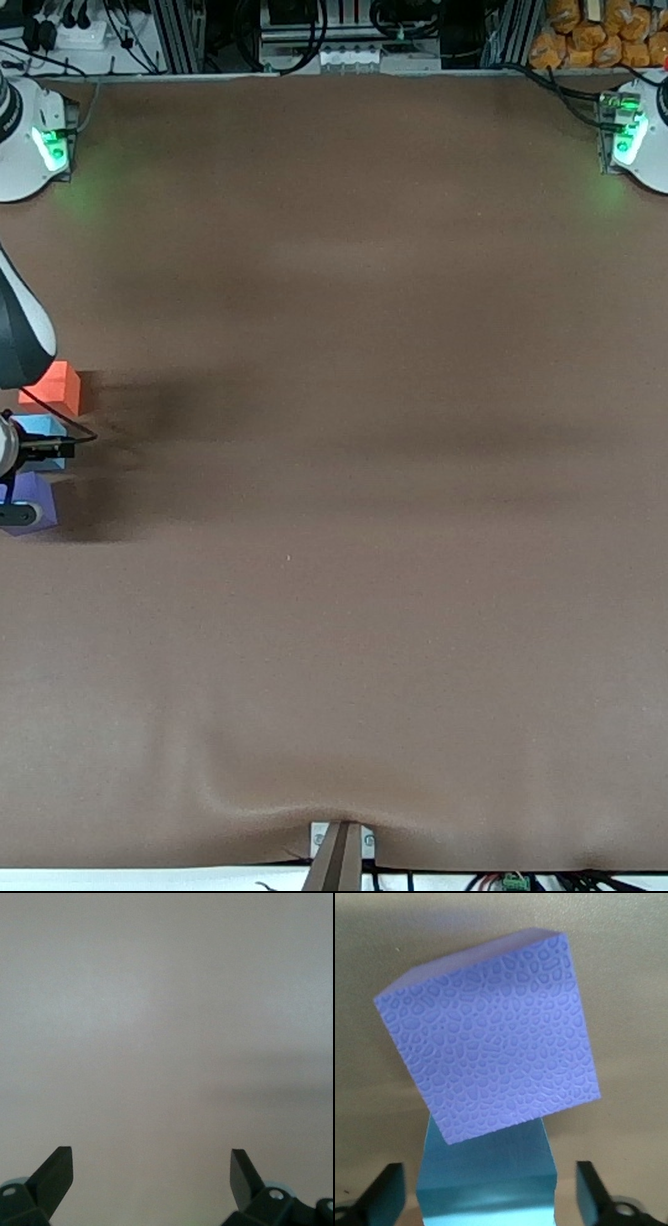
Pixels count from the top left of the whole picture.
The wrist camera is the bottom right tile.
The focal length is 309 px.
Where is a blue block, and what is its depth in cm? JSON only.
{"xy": [489, 1179], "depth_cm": 12.1}
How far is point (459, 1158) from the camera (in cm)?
13.1
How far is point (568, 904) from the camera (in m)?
0.14
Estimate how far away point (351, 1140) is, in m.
0.18
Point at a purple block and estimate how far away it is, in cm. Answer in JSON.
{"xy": [489, 1037], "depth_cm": 9.3}
